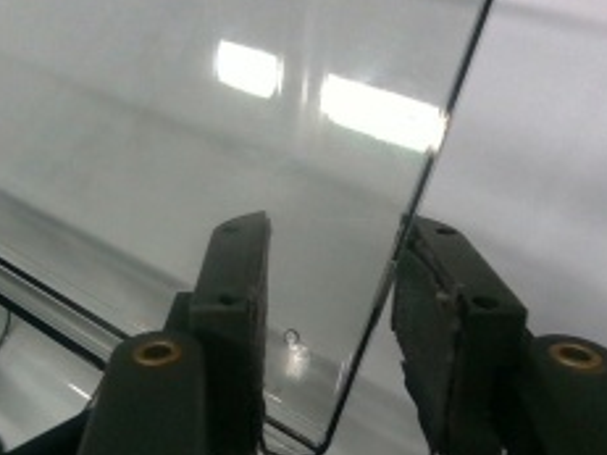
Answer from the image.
i need the depth for the spot at pixel column 532, row 67
Answer:
~18.5 cm
i need the depth for the spot at pixel column 161, row 387
Answer:
~6.3 cm
i need the depth for the spot at pixel column 124, row 385
Answer:
~6.3 cm
i need the depth for the spot at pixel column 476, row 327
Answer:
~7.4 cm
